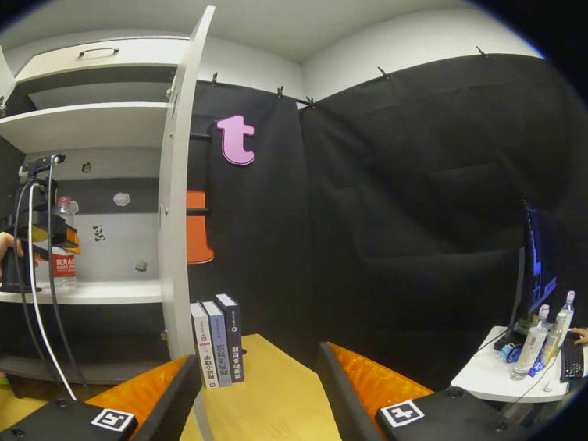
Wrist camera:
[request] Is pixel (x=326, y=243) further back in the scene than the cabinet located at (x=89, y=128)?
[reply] yes
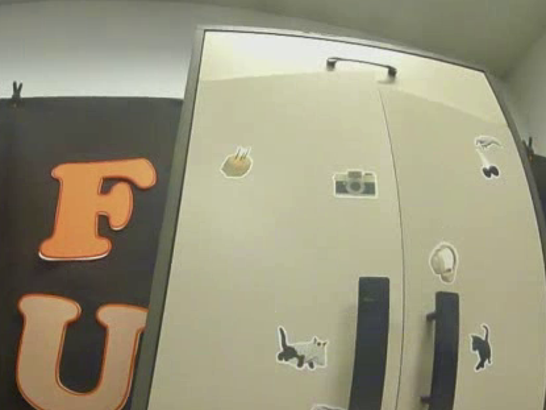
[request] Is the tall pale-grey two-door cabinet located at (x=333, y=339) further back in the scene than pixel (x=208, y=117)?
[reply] no
